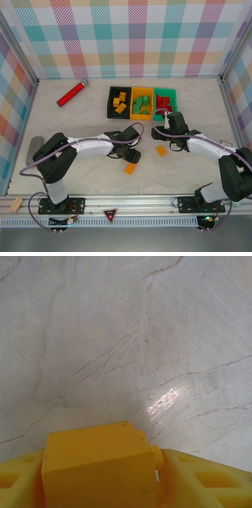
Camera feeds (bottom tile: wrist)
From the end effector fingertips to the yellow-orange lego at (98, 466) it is 0.024 m.
